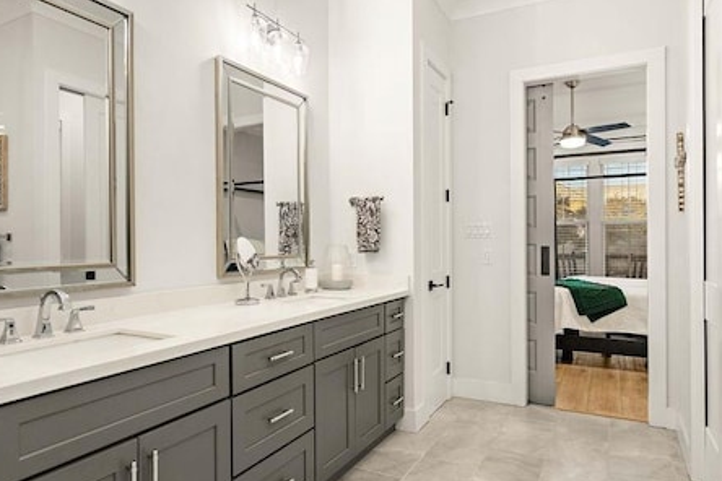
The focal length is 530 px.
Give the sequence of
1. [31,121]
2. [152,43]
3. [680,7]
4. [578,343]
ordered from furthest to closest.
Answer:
[578,343] → [680,7] → [152,43] → [31,121]

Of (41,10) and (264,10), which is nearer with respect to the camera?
(41,10)

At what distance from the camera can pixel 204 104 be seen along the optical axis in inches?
97.2

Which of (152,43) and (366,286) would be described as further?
(366,286)

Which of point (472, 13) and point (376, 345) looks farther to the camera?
point (472, 13)

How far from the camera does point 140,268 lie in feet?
6.94

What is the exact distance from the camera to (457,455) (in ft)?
9.36

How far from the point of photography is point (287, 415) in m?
2.02

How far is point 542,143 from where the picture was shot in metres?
3.84

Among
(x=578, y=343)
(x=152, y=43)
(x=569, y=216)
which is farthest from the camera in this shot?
(x=569, y=216)

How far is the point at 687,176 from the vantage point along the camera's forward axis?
2794mm

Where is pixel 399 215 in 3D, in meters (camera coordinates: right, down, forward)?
(0.23, -0.15, 3.30)

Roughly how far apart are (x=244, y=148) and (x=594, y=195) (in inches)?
260

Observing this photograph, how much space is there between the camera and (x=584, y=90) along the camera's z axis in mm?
6181

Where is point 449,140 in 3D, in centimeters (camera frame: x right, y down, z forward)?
(65, -73, 393)

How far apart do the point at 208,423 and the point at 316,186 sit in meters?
2.00

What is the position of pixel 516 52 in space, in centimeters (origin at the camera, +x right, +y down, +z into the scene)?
(110, -133, 386)

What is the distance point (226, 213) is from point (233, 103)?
0.56 metres

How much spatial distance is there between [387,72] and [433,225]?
3.40 feet

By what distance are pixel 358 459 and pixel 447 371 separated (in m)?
1.35

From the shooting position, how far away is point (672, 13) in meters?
3.45

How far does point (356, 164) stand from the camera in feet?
11.4

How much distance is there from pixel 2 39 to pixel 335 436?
78.7 inches
